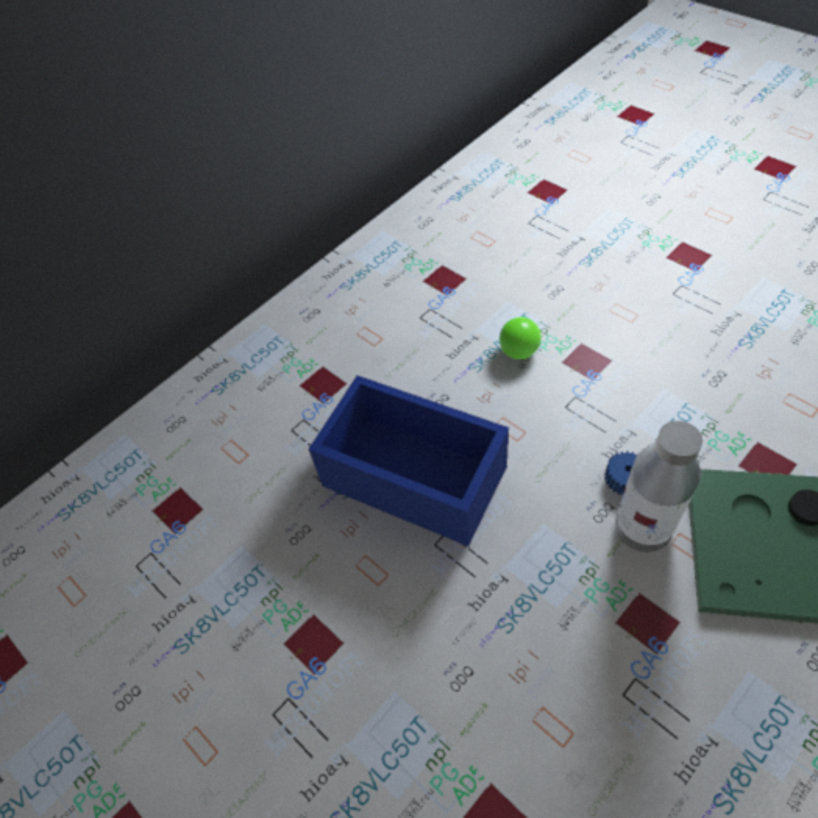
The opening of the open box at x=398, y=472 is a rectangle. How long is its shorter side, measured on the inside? Approx. 73 millimeters.
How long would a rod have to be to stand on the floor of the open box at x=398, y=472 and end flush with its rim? Approx. 58 millimeters.
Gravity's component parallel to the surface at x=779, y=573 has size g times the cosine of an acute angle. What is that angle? Approx. 90 degrees.
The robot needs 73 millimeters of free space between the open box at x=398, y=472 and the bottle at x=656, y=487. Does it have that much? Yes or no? Yes.
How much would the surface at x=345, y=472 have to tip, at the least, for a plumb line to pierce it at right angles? Approx. 89 degrees.
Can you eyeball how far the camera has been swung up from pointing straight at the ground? Approx. 36 degrees.
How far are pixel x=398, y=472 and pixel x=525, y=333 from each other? Approx. 187 millimeters.
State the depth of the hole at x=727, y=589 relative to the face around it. Approx. 3 millimeters.
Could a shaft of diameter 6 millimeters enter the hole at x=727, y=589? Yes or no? Yes.
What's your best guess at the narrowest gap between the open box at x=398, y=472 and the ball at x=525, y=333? Approx. 113 millimeters.
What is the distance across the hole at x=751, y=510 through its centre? Approx. 31 millimeters.
